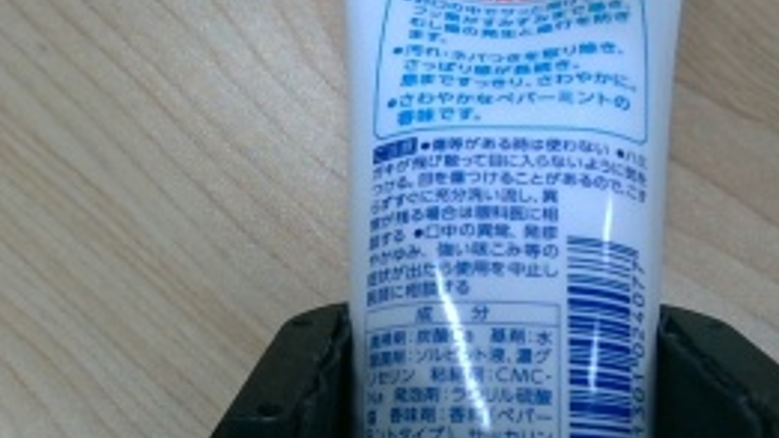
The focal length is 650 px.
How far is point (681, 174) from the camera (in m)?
0.112
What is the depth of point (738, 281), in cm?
10.9
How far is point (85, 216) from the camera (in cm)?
12.1
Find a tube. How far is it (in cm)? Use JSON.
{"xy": [511, 46], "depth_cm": 8.5}
